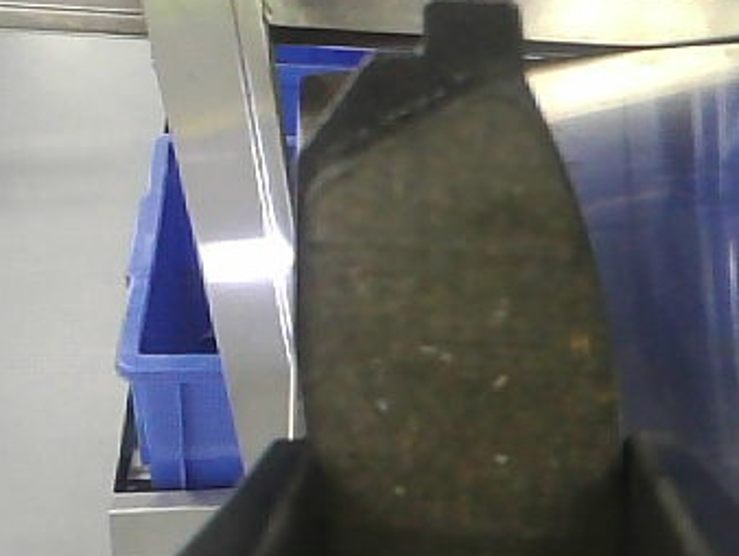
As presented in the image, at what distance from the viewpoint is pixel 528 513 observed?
0.11m

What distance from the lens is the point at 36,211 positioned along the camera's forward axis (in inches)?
76.52

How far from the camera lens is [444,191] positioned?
4.19 inches

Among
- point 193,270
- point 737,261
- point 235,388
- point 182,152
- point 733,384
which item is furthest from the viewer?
point 193,270

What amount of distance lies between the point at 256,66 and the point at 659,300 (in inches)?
11.39

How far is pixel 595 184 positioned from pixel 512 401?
17.36 inches

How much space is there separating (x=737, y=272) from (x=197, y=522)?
65.5 centimetres

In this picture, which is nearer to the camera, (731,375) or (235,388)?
(731,375)

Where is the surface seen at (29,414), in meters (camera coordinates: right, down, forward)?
(-0.466, 0.188, 1.561)

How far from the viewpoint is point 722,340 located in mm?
435

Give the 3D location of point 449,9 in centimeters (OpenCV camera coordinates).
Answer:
(0.8, -2.8, 11.3)

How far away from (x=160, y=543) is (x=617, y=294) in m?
0.69

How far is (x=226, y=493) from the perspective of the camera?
996 mm

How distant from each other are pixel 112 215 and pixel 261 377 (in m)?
1.21

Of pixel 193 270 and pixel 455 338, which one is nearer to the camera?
pixel 455 338

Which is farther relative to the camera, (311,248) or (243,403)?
(243,403)

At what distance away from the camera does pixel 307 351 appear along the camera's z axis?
0.11 metres

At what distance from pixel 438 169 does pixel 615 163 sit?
456mm

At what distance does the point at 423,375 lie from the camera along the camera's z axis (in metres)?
0.11

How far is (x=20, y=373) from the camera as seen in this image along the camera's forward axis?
5.340 feet

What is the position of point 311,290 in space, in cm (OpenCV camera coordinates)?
(-0.6, 0.1, 10.7)

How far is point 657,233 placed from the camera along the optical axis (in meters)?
0.50

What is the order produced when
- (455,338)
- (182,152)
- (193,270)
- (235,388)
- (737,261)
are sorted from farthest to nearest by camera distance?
(193,270), (235,388), (182,152), (737,261), (455,338)
